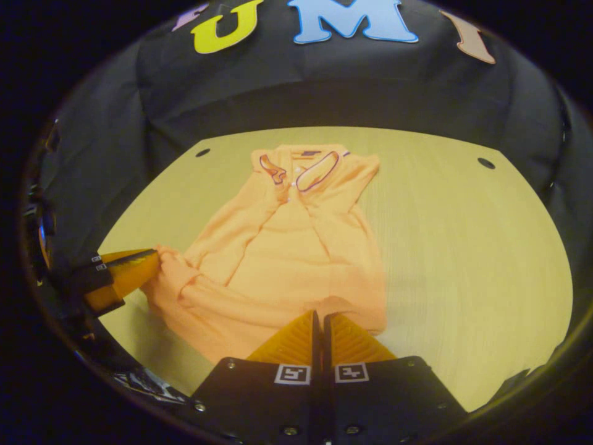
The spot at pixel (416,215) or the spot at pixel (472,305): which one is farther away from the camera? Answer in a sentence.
Of the spot at pixel (416,215) and the spot at pixel (472,305), the more distant from the viewpoint is the spot at pixel (416,215).

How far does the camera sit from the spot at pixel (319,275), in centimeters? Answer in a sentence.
The distance between the lens and the spot at pixel (319,275) is 20.8 cm.

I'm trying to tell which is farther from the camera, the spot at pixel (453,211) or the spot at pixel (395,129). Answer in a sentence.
Checking the spot at pixel (453,211) against the spot at pixel (395,129), the farther from the camera turns out to be the spot at pixel (395,129).

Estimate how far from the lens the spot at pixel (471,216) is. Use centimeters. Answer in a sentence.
Measured from the camera, the spot at pixel (471,216) is 21.7 cm away.

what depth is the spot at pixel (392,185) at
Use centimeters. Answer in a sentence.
The camera is separated from the spot at pixel (392,185) by 29.9 cm.

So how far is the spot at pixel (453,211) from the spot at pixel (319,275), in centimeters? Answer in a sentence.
The estimated distance from the spot at pixel (319,275) to the spot at pixel (453,211) is 23.3 cm.

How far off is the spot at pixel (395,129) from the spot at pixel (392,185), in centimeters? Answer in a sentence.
The actual distance between the spot at pixel (392,185) and the spot at pixel (395,129) is close to 34.0 cm.

